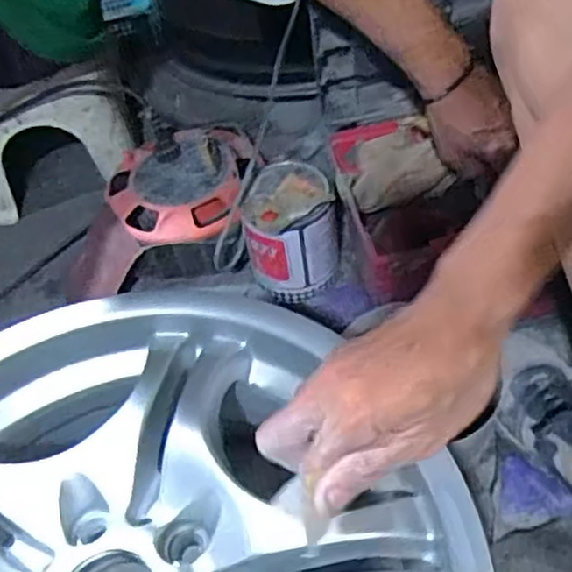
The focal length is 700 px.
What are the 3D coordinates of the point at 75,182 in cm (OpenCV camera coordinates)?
(-29.1, -14.3, 95.5)

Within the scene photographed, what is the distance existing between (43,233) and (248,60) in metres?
0.395

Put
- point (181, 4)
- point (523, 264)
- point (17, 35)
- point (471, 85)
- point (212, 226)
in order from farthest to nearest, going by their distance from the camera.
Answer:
point (181, 4) → point (212, 226) → point (17, 35) → point (471, 85) → point (523, 264)

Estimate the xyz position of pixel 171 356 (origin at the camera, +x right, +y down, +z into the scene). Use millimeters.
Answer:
(-91, 55, 556)

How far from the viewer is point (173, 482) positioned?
1.601 ft

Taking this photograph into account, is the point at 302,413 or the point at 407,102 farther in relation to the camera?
the point at 407,102

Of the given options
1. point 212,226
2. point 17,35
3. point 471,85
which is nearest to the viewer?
point 471,85

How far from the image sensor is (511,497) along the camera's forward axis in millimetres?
629

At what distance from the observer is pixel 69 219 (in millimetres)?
925

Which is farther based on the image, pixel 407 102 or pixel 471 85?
pixel 407 102

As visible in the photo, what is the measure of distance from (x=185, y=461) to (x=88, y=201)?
21.20 inches

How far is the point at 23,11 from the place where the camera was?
687mm

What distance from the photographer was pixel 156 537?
1.562 feet

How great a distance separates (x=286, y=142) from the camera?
3.224 ft

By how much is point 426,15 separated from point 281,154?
0.395 meters

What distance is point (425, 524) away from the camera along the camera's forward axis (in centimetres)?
45.1

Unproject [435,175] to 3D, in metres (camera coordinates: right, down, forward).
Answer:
(0.158, -0.117, 0.739)

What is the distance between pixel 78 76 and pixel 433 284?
0.580m

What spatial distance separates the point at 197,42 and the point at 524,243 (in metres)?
0.812

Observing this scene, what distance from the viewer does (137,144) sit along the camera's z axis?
3.019 ft

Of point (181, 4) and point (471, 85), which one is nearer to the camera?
point (471, 85)

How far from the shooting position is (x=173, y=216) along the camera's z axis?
79.3 centimetres

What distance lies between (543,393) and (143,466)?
14.70 inches
